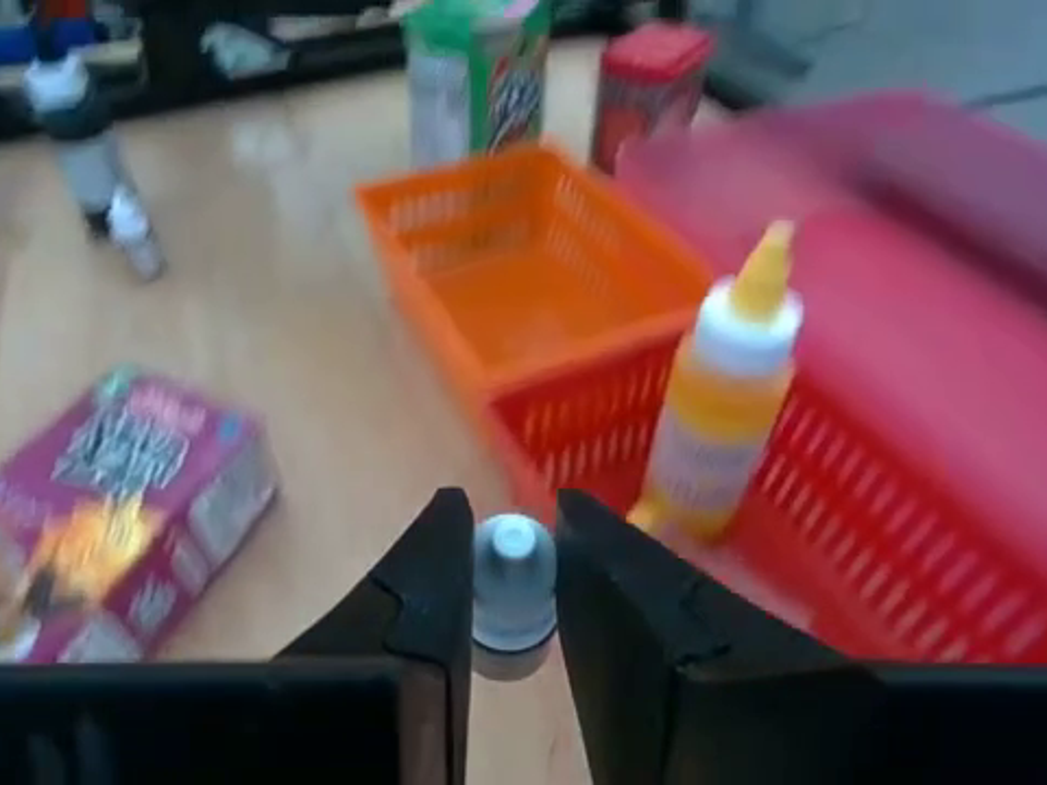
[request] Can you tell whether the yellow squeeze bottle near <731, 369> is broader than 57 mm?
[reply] No
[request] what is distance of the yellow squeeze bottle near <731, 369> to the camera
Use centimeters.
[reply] That's 19.7 cm.
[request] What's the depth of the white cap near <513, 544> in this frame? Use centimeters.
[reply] Roughly 9.4 cm.
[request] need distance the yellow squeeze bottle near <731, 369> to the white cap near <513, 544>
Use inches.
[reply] Roughly 5.1 in in a straight line.
